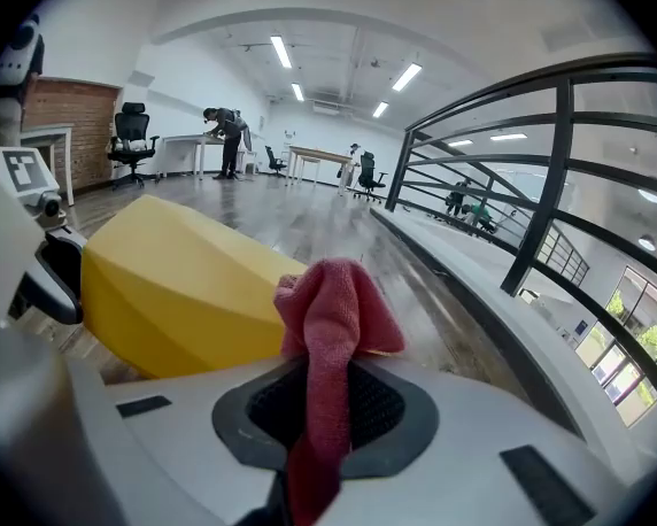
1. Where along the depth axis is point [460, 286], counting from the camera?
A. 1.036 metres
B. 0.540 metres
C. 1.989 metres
B.
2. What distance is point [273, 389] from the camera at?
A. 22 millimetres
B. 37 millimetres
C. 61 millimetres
C.
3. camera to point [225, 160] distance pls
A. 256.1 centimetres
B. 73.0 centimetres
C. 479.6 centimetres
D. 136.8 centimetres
A.
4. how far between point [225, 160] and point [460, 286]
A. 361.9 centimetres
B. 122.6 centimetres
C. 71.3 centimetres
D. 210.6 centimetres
A.
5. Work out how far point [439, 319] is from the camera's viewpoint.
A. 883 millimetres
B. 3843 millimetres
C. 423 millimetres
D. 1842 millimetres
C.
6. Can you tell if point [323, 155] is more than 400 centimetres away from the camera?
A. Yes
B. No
B.
